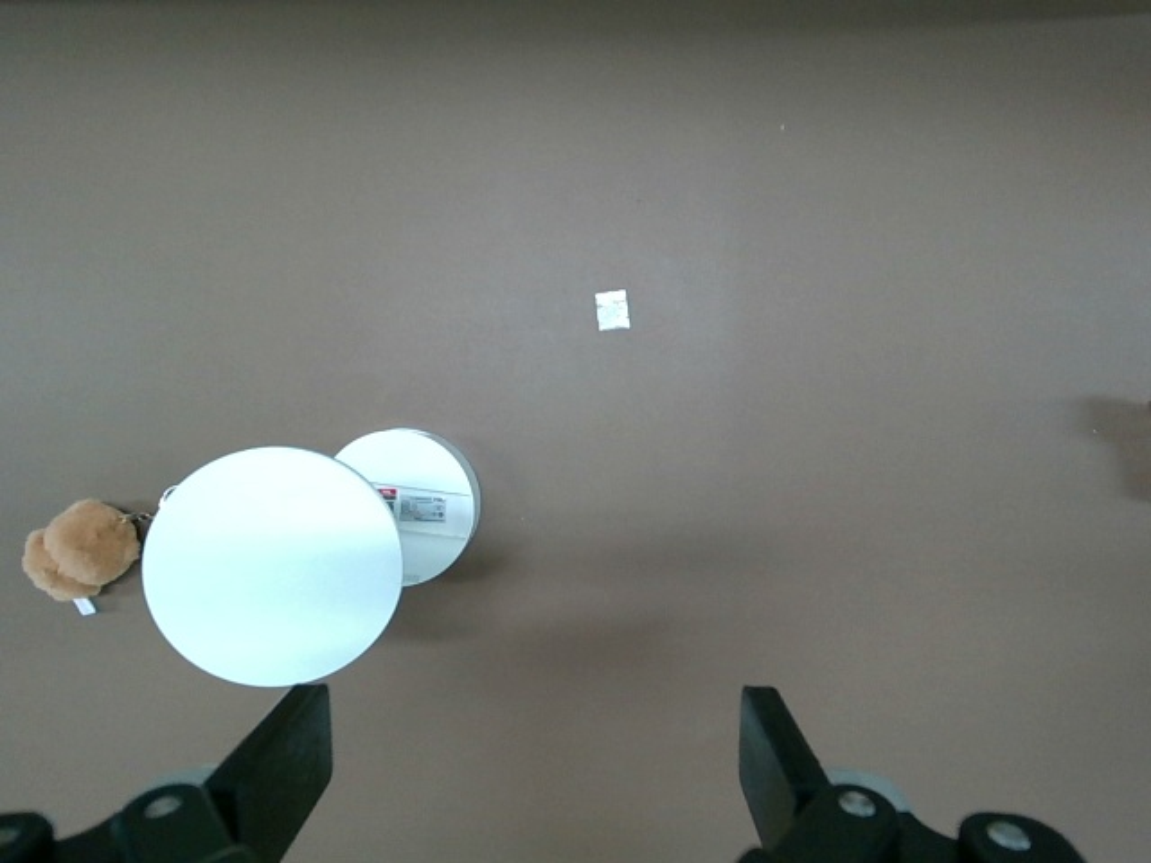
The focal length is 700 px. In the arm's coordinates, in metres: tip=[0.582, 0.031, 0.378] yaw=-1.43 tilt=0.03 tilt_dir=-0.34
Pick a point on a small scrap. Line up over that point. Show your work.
Small scrap: at (612, 311)
Spot straight below the gripper: (563, 486)
Error right in the picture ≈ 0.041 m
Error up in the picture ≈ 0.136 m
Picture right, in the arm's axes = (cos(yaw), sin(yaw)) = (cos(-1.43), sin(-1.43)) = (0.140, -0.990)
Picture up, in the arm's axes = (-sin(yaw), cos(yaw)) = (0.990, 0.140)
Move = error right · picture right + error up · picture up = 0.041 · (0.140, -0.990) + 0.136 · (0.990, 0.140) = (0.140, -0.022) m
Goal = tip + move = (0.582, 0.031) + (0.140, -0.022) = (0.722, 0.009) m
Distance to move = √(0.140² + (-0.022)²) = 0.142 m
Lined up already (within 0.02 m)? 0.142 ≥ 0.02, so no
